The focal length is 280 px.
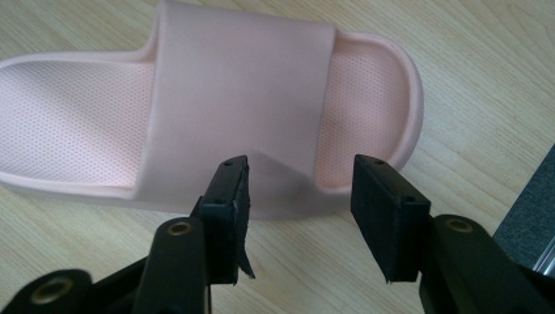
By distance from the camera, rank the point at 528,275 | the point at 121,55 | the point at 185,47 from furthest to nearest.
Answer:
1. the point at 121,55
2. the point at 185,47
3. the point at 528,275

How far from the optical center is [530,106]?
0.607ft

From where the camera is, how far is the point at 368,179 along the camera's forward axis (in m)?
0.089

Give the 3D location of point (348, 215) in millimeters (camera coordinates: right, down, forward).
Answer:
(46, 36, 179)

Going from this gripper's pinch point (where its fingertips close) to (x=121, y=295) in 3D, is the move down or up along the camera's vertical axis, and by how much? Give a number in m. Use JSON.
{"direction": "down", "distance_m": 0.022}

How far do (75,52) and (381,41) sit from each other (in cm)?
17.2

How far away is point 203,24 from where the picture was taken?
11.6 centimetres

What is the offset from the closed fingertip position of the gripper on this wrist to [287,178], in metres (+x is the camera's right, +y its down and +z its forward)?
(-0.004, 0.001, 0.020)

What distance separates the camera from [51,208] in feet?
0.592

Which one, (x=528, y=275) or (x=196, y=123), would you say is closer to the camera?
(x=528, y=275)

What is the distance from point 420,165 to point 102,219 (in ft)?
0.676

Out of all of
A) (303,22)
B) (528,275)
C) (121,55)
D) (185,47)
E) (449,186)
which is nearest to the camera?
(528,275)

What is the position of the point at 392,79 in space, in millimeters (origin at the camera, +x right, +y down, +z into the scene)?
(62, -42, 152)

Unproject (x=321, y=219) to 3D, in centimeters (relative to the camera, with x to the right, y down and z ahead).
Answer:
(2.8, 3.9, 17.9)

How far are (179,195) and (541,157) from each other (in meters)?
0.222

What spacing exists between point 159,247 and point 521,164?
220 millimetres

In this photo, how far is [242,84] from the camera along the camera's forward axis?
0.384ft

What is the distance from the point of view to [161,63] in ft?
0.356

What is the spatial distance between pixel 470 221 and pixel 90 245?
201 millimetres

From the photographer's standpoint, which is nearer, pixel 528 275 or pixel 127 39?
pixel 528 275

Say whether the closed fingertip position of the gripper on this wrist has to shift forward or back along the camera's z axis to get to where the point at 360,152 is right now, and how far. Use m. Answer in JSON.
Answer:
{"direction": "forward", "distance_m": 0.040}

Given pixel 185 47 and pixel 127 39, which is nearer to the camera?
pixel 185 47

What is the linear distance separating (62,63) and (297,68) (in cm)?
13.7

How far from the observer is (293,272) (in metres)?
0.176

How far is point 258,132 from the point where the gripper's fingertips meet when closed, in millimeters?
27

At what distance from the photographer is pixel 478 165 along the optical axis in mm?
182

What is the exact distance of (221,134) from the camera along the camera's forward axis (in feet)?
0.386
